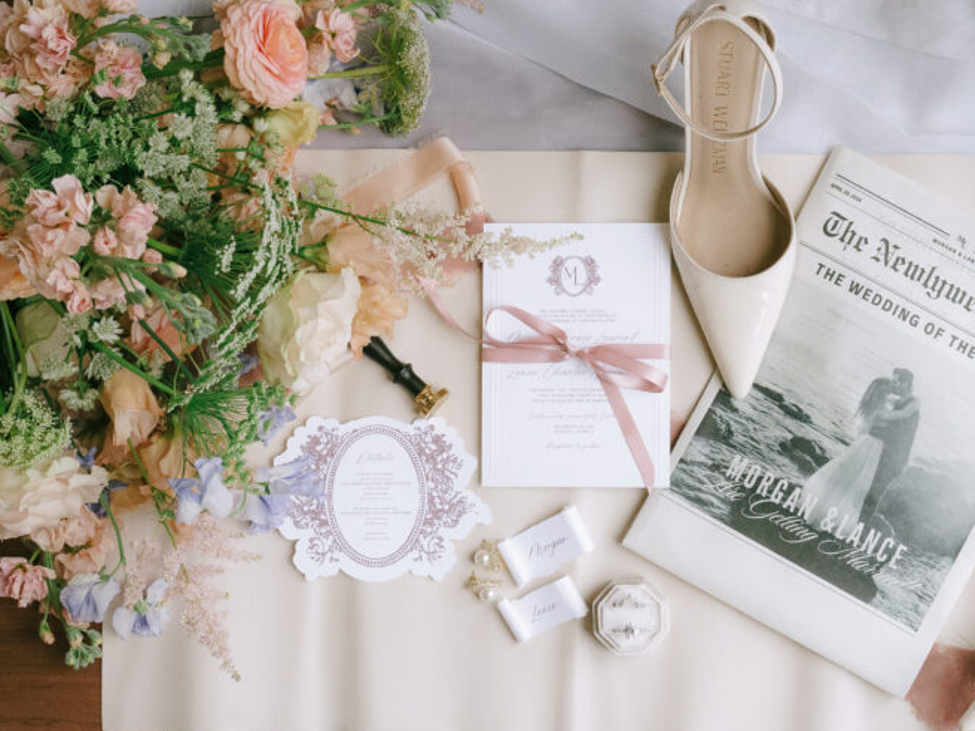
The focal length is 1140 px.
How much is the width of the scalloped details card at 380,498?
~12.3 centimetres
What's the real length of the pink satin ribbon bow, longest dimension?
~12.5 centimetres
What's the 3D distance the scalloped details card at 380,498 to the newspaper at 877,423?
~33.3 centimetres
